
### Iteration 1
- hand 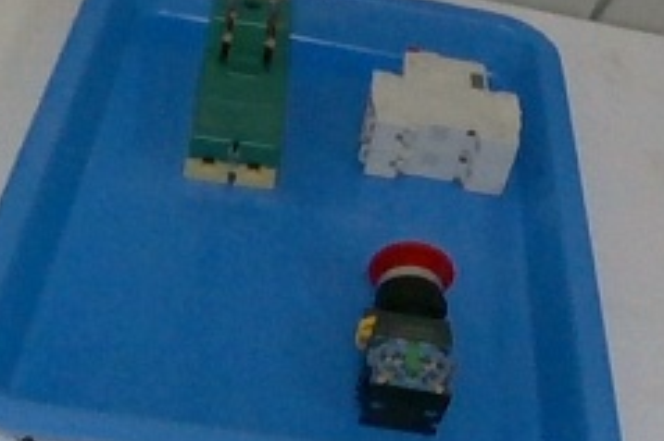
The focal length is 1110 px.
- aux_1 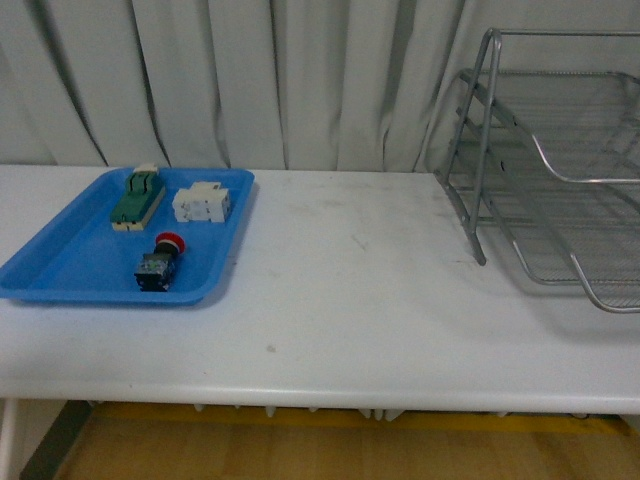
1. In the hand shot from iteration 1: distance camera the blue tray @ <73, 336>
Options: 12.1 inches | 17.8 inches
17.8 inches
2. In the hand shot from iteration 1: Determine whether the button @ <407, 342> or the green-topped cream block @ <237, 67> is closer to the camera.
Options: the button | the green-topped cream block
the button

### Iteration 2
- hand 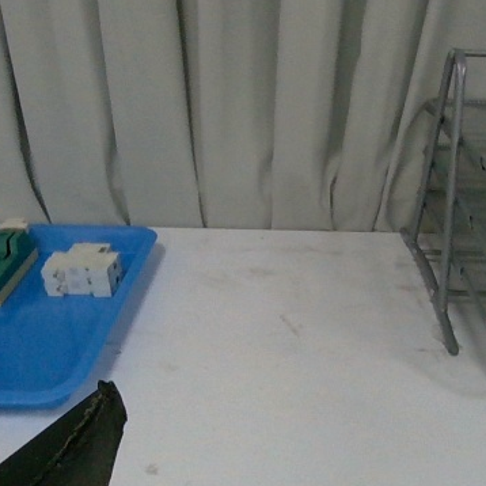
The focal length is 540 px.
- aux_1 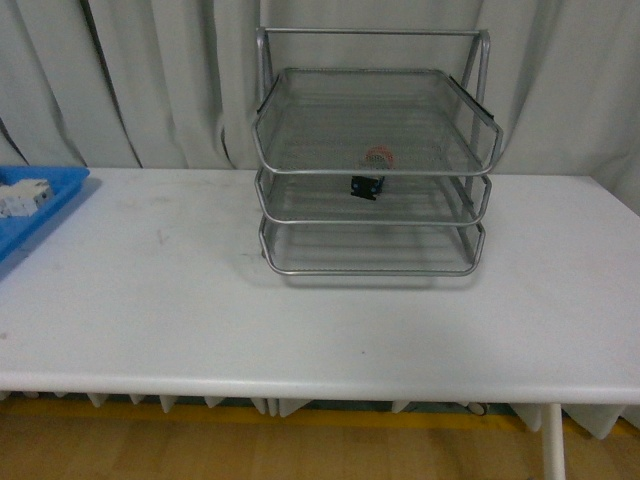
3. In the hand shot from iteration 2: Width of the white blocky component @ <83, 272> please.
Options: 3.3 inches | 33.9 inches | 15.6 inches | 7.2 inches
3.3 inches
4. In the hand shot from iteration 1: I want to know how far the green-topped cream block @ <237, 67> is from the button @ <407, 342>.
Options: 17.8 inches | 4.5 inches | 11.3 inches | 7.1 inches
7.1 inches
